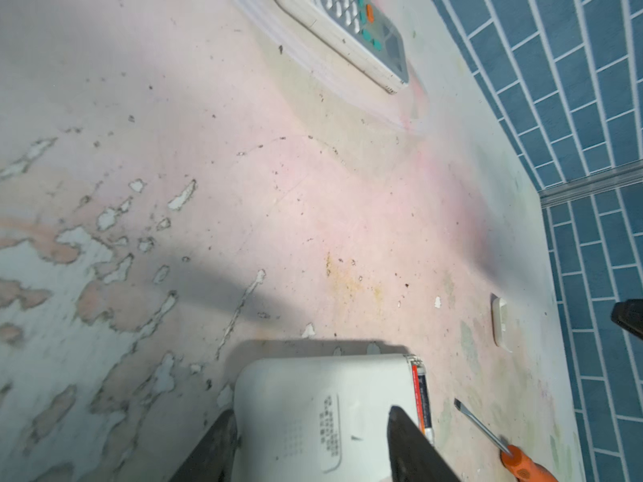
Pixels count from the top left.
Query: I'd like to know which is nearer the camera: the spot at pixel (219,464) or the orange-handled screwdriver at pixel (520,459). Answer in a sentence.
Result: The spot at pixel (219,464) is in front.
Query: Which one is more in the foreground, the spot at pixel (492,462) or the spot at pixel (435,136)? Answer in a sentence.
Result: The spot at pixel (492,462) is closer.
Query: distance camera the spot at pixel (205,60)
Round it. Tell me briefly.
Result: Roughly 5 inches.
Query: The spot at pixel (620,70) vs the spot at pixel (95,316): is the first one farther from the camera? Write 1 for yes and 0 for no.
Result: 1
Query: Between the orange-handled screwdriver at pixel (520,459) and the spot at pixel (620,70), how far is it? Round it. Tell me briefly.
Result: roughly 23 inches
Query: The spot at pixel (603,395) to the spot at pixel (219,464), how far? Round it. Tell me briefly.
Result: Somewhere around 32 inches.
Query: Please tell me the depth of the spot at pixel (603,395) as seen from the camera. Round it. Tell me briefly.
Result: About 22 inches.
